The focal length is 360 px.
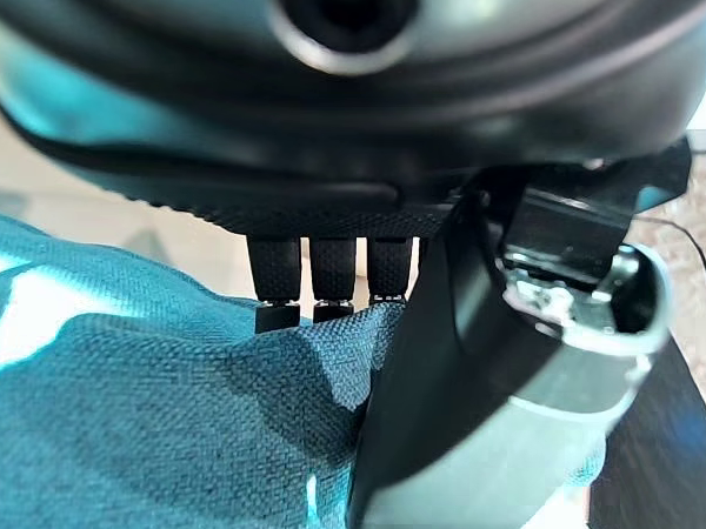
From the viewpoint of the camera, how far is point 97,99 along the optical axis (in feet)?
0.179

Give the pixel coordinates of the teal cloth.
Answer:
(158, 426)

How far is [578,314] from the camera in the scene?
0.058 metres

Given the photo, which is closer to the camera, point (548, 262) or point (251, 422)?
point (548, 262)

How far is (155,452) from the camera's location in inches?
3.54

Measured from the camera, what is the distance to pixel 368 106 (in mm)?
51

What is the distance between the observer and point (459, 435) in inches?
2.50

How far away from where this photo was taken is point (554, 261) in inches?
2.45

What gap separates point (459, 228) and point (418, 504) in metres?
0.059

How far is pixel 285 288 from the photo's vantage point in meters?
0.140

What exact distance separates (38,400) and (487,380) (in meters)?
0.107

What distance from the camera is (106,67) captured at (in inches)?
1.98

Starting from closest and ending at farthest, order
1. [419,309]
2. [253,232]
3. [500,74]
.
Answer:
[500,74] < [419,309] < [253,232]

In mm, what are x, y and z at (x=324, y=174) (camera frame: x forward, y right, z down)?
(62, -5, -15)

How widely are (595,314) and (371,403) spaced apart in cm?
5.2

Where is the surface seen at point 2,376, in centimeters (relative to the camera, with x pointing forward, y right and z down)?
(9.4, -8.8, 2.9)

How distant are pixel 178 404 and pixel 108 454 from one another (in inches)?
0.71

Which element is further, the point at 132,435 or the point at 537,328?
the point at 132,435
